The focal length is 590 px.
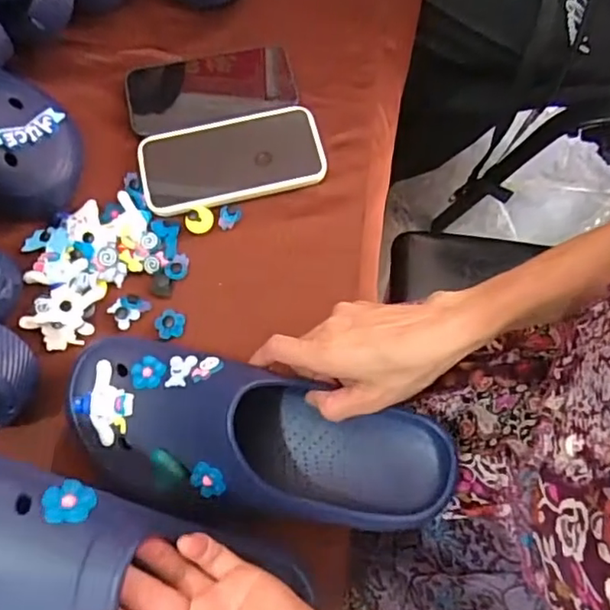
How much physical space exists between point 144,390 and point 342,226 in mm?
234

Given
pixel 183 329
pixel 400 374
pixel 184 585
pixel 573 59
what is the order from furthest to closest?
pixel 573 59 > pixel 183 329 > pixel 400 374 > pixel 184 585

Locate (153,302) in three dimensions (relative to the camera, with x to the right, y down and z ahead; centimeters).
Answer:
(-13.1, -0.2, 51.3)

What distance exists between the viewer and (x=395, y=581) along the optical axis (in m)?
0.522

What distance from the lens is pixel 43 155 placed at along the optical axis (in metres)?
0.512

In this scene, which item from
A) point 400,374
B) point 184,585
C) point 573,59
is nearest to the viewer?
point 184,585

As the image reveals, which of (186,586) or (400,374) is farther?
(400,374)

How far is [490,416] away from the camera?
0.504m

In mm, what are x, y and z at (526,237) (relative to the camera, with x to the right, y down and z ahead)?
(469, -143, 1257)

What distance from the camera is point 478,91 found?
33.57 inches

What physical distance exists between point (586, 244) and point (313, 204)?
9.20 inches

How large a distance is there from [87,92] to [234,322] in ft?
0.964

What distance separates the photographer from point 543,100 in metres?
0.849

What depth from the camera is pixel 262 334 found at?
0.510 metres

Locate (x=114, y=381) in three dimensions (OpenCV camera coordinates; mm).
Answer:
(-138, 55, 430)

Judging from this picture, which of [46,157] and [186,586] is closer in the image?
[186,586]

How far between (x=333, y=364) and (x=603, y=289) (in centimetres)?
19.4

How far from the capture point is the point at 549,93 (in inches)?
32.82

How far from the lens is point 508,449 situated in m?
0.470

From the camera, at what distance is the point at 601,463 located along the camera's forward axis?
0.325 meters

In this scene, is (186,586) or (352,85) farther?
(352,85)

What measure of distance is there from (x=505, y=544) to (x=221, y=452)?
0.743ft

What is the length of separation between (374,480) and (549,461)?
0.127 m
